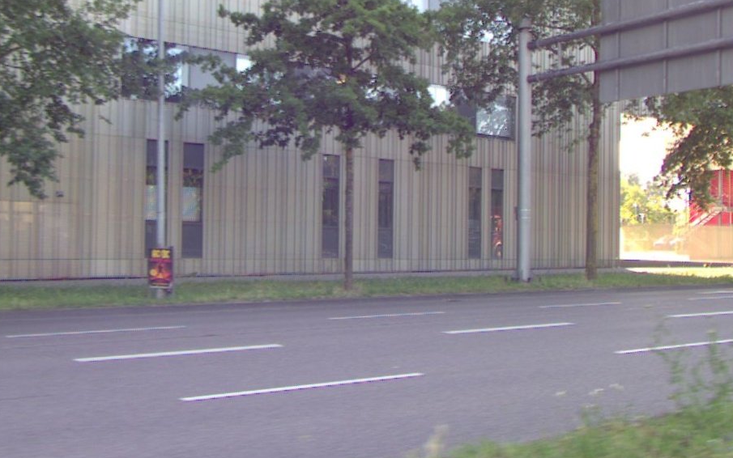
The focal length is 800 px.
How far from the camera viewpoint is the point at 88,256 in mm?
23531

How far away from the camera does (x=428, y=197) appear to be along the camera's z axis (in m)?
32.4

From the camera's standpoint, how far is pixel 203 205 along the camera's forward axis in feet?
85.7

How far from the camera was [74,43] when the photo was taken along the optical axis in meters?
17.0

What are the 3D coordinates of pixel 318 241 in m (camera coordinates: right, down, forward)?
(-1.79, 0.44, 29.11)

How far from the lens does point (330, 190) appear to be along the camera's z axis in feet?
97.3

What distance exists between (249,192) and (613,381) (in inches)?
804

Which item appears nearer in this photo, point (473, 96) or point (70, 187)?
point (70, 187)

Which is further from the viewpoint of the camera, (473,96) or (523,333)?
(473,96)

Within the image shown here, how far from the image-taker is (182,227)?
25.6 m

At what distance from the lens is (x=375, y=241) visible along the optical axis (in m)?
30.8

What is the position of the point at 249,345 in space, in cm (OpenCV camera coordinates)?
(-153, 145, 1027)

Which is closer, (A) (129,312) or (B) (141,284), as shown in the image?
(A) (129,312)

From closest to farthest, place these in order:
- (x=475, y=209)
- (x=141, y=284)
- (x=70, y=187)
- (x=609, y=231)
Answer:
(x=141, y=284) < (x=70, y=187) < (x=475, y=209) < (x=609, y=231)

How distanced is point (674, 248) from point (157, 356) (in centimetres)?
3856

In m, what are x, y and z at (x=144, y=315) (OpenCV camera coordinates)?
(-4.03, 1.51, 14.13)

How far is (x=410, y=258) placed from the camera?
31.8m

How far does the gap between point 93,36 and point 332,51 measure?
25.3ft

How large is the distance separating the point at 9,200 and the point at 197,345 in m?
14.8

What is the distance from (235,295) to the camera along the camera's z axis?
1743 centimetres

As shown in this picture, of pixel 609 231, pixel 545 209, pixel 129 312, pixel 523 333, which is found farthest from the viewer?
pixel 609 231

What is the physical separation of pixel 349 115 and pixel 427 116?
2027mm

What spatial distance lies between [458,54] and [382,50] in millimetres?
7286
